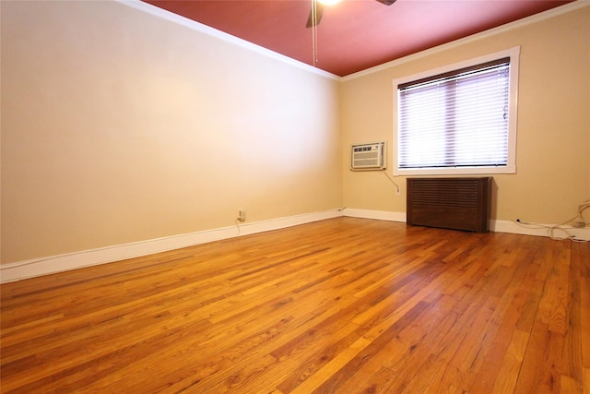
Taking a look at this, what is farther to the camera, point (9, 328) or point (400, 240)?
point (400, 240)

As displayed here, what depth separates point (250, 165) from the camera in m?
3.47

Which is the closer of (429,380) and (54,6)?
(429,380)

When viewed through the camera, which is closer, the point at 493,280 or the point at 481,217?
the point at 493,280

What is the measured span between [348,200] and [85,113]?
3.82 m

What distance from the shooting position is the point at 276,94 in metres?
3.73

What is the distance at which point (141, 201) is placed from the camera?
260 centimetres

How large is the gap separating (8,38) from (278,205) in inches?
116

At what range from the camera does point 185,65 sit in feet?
9.39

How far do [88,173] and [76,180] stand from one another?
0.10 metres

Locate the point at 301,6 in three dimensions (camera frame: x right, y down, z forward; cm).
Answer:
(7, -185, 259)

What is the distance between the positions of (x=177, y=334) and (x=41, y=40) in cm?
251

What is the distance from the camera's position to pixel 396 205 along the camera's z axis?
4.13 metres

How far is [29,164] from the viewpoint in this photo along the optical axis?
6.77 feet

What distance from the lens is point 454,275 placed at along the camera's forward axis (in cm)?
188

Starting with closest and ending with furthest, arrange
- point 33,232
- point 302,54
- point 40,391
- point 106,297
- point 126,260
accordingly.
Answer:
point 40,391, point 106,297, point 33,232, point 126,260, point 302,54

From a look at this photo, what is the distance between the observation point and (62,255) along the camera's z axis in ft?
7.22

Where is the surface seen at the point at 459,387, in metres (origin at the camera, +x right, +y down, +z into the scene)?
(0.55, 0.64, 0.89)

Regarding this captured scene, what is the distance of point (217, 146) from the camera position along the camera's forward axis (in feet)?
10.3

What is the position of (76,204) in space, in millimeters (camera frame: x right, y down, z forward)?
(-1857, 63, 2254)

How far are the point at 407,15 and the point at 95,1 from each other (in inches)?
117

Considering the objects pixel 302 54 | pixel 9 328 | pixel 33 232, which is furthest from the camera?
pixel 302 54

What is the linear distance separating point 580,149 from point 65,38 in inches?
193
